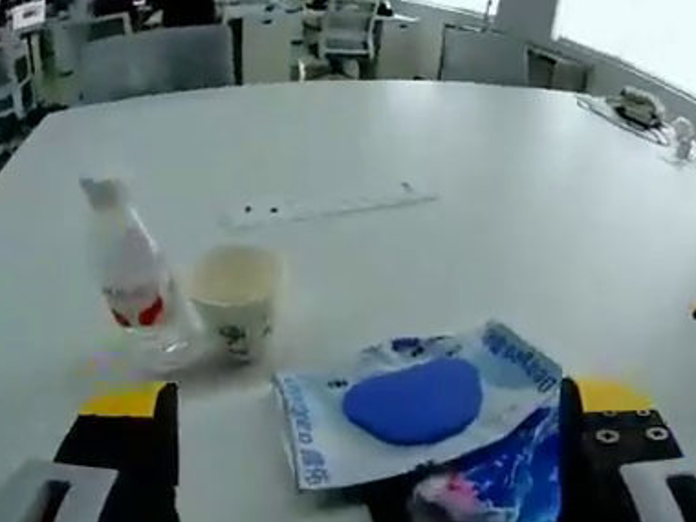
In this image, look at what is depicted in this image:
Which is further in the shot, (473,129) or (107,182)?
(473,129)

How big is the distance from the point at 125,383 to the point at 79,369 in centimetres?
5.2

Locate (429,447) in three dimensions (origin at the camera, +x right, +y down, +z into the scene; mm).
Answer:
(53, 127, 236)

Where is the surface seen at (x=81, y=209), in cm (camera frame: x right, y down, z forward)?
(-37.4, -5.9, 44.5)

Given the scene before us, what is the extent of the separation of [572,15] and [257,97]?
2510 mm

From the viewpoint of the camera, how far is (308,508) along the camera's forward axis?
0.22 m

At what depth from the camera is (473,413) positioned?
25.8 centimetres

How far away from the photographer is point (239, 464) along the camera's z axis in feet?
0.80

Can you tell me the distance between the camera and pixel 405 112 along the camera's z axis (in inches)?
32.25

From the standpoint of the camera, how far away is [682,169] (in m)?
0.82

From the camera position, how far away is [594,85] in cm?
198.3

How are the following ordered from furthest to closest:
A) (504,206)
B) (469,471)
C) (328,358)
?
(504,206) > (328,358) > (469,471)

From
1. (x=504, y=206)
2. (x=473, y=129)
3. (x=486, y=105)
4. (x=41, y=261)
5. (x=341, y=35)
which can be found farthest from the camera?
(x=341, y=35)

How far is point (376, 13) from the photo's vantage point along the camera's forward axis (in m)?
2.81

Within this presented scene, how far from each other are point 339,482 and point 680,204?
0.90 m

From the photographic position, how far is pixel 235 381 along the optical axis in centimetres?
29.6

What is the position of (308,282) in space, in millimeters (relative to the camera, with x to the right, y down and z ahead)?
(-40, 22, 391)

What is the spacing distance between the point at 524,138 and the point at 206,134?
678 mm

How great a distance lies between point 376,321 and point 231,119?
21.37 inches

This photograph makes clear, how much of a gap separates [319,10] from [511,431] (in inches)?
142.54

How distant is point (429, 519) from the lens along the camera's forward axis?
0.22m

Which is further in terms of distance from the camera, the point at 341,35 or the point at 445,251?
the point at 341,35

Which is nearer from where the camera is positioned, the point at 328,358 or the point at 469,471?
the point at 469,471
